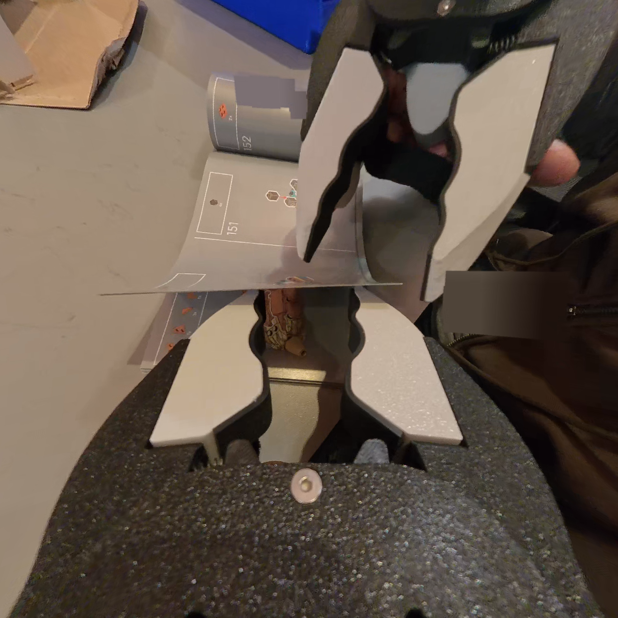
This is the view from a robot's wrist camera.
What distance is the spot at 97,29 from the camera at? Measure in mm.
288 millimetres

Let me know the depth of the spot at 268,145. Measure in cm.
21.2 centimetres

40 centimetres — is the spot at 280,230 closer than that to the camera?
Yes

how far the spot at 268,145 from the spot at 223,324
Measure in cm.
18.0 centimetres

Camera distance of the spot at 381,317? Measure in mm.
102 millimetres

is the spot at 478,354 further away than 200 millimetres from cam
Yes

